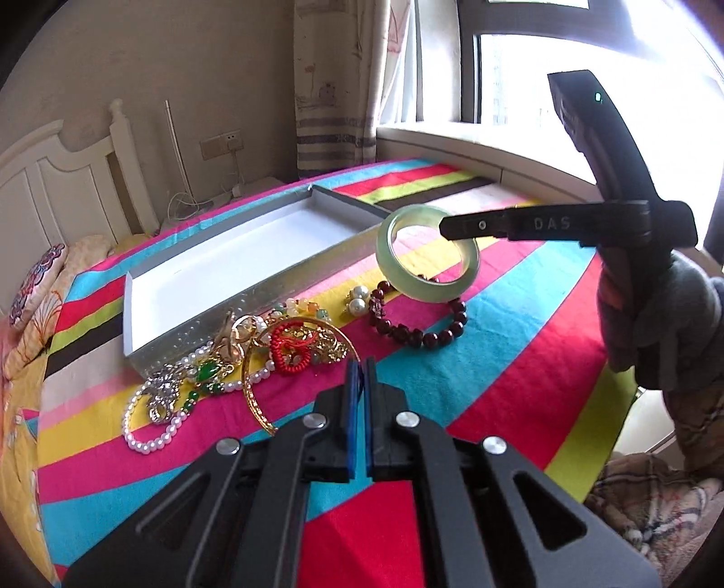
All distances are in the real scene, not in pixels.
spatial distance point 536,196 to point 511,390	40.7 centimetres
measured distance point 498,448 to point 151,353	22.3 centimetres
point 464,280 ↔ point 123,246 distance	108.3 centimetres
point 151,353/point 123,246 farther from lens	point 123,246
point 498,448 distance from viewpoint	6.1 centimetres
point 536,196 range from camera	40.2 centimetres
